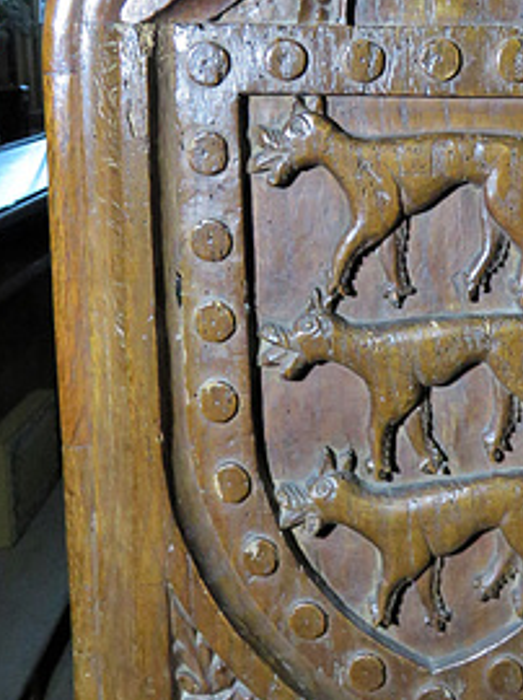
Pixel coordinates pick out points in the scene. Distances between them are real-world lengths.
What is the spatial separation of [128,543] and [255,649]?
10 cm

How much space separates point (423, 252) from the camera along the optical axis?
58cm

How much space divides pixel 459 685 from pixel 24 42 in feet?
23.2

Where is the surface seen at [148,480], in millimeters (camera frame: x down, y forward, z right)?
(74, 617, -65)

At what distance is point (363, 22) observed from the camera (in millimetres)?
541

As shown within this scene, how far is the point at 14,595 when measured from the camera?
6.35ft

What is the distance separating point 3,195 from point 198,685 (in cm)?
127

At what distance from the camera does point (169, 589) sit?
2.10 feet

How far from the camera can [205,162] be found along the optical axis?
22.2 inches

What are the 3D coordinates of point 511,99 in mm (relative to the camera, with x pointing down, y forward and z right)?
(-141, 542, 142)

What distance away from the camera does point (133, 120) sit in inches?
21.9

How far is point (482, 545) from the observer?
2.07ft

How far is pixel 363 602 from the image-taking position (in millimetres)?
643

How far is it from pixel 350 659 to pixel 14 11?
703 centimetres

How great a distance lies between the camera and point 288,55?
0.54 metres

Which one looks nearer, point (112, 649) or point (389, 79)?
point (389, 79)

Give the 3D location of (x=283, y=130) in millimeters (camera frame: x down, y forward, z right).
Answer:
(-124, 554, 12)

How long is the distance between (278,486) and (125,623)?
0.13 meters

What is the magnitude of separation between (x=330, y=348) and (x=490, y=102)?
0.56 feet
